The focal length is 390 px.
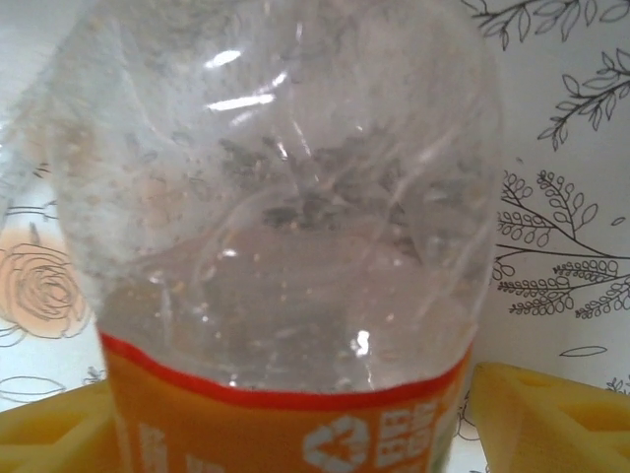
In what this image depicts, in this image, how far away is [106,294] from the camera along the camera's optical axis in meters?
0.09

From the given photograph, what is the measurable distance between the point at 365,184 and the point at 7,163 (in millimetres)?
85

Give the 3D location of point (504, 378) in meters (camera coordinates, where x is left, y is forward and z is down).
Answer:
(-0.039, 0.080, 0.030)

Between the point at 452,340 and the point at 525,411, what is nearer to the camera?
the point at 525,411

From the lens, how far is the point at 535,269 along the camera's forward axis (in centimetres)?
9.0

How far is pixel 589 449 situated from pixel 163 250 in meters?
0.09

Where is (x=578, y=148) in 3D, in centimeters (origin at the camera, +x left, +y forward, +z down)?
(-5.7, 8.3, -1.9)

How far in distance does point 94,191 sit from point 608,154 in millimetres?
117

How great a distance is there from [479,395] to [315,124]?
0.07m

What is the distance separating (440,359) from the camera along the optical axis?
0.305ft

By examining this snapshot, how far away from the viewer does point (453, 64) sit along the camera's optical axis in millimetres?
81

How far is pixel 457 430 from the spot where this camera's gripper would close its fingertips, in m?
0.04

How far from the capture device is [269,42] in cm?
8.0

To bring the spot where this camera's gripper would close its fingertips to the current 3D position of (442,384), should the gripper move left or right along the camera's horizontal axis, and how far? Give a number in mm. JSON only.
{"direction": "right", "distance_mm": 29}

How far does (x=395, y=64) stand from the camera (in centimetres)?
8.1

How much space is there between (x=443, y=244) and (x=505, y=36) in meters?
0.05

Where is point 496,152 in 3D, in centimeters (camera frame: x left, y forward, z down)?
(-3.9, 8.4, -1.8)

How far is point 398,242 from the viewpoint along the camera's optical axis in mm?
87

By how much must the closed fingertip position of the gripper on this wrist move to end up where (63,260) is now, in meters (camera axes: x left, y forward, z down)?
(0.066, 0.003, -0.029)

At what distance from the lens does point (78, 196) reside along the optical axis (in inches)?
3.59

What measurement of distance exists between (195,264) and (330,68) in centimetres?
5.1

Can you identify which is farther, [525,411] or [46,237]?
[46,237]

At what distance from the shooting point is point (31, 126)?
0.288ft
